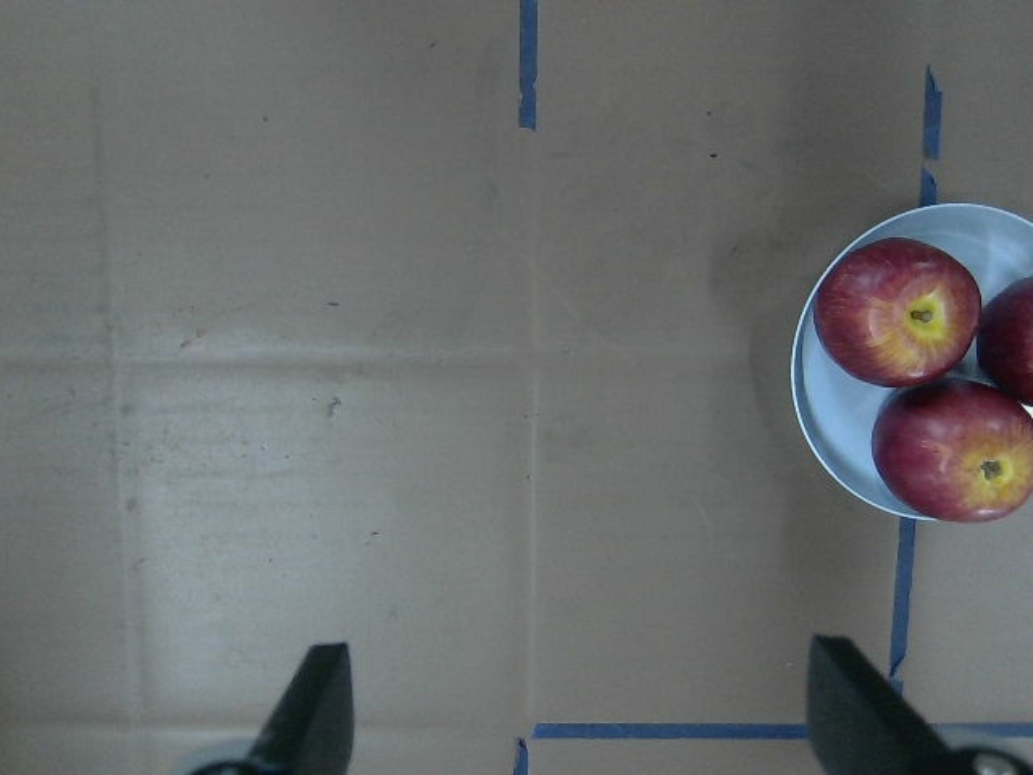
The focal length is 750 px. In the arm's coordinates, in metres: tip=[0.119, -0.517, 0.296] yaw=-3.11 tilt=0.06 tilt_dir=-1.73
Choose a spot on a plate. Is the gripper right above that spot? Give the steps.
Plate: at (830, 423)
Going straight down, the gripper lands at: (539, 463)
Offset right in the picture: about 0.174 m
Offset up in the picture: about 0.021 m
Picture right, in the arm's axes = (cos(yaw), sin(yaw)) = (cos(-3.11), sin(-3.11)) = (-1.000, -0.032)
Picture up, in the arm's axes = (-sin(yaw), cos(yaw)) = (0.032, -1.000)
Move = offset right * picture right + offset up * picture up = 0.174 * (-1.000, -0.032) + 0.021 * (0.032, -1.000) = (-0.173, -0.027) m
Target = tip + move = (0.119, -0.517) + (-0.173, -0.027) = (-0.054, -0.544) m
Distance to move = sqrt((-0.173)^2 + (-0.027)^2) = 0.175 m
Lined up (within 0.02 m)? 0.175 >= 0.02, so no
